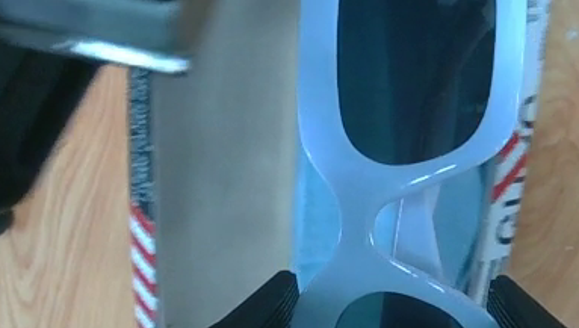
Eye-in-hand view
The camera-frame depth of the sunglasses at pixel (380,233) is 5 inches.
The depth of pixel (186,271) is 7 inches.
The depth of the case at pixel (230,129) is 7 inches.
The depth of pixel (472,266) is 5 inches.
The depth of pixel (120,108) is 10 inches.
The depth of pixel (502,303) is 4 inches.
